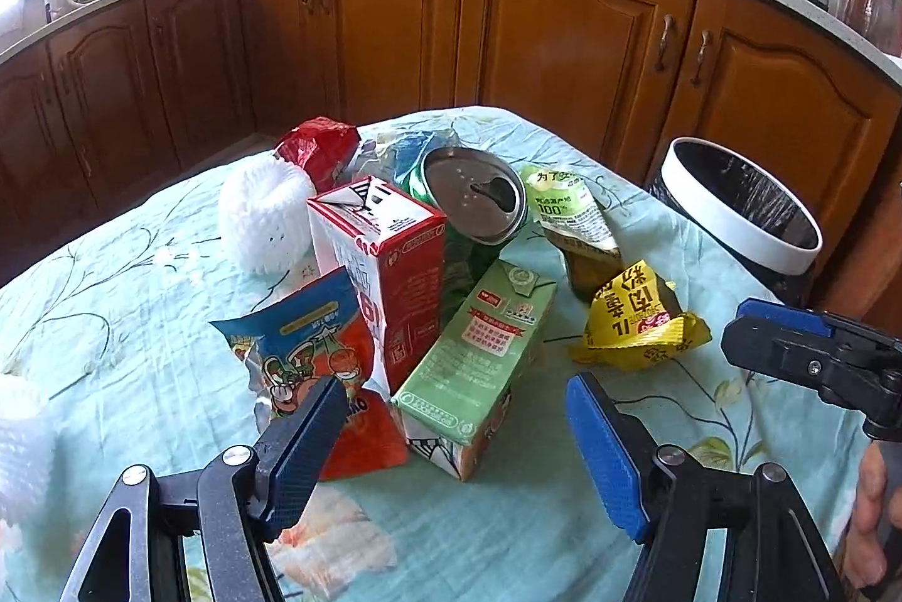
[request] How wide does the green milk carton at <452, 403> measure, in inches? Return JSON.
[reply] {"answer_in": 1.3}
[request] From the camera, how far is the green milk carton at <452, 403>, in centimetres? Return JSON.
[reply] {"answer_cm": 12.4}
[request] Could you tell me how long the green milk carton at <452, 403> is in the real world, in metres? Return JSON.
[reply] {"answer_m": 0.088}
